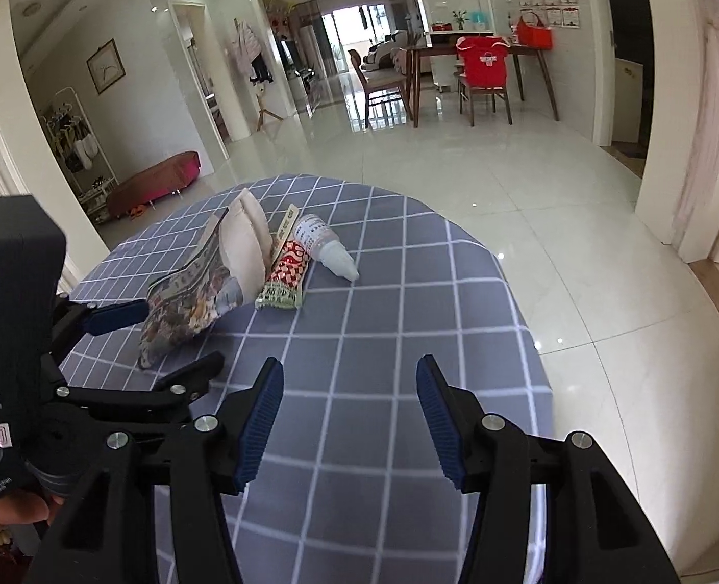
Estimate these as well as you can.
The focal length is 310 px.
The spot at (375, 122) is at a depth of 9.1 feet.
Of the two, the spot at (213, 105) and the spot at (293, 292), the one nearest the camera is the spot at (293, 292).
From the viewpoint of this photo, the spot at (379, 319) is 0.6 feet away.
The camera sees the spot at (294, 98) at a depth of 12.9 feet.
Relative to the camera, the spot at (510, 166) sits at a depth of 5.5 feet.
From where the picture was taken, the spot at (368, 233) is about 0.8 feet away.
